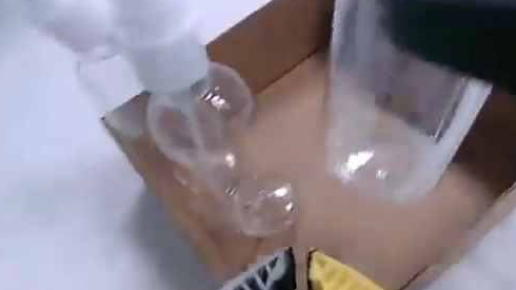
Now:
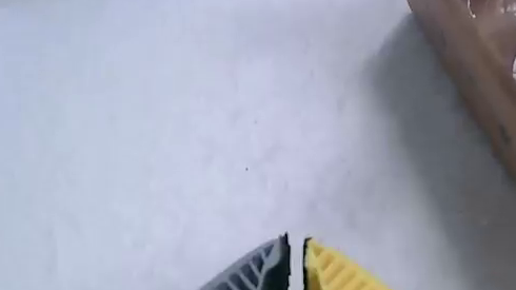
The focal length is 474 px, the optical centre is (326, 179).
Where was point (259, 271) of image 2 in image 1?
on the gripper
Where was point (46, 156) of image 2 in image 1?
out of view
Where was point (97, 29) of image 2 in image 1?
out of view
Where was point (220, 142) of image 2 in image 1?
out of view
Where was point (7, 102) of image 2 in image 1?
out of view
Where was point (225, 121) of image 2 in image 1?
out of view
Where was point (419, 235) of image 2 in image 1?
out of view
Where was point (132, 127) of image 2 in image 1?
out of view
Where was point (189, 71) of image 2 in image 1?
out of view
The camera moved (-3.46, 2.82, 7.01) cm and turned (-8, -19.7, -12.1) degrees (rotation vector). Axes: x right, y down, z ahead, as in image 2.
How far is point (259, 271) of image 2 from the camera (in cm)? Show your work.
Match in image 1: it moves with the camera, so can't triangulate
Depth by eye ≈ 11.8 cm
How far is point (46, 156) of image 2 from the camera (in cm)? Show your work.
Match in image 1: out of view, so can't triangulate
Depth by eye ≈ 27.3 cm
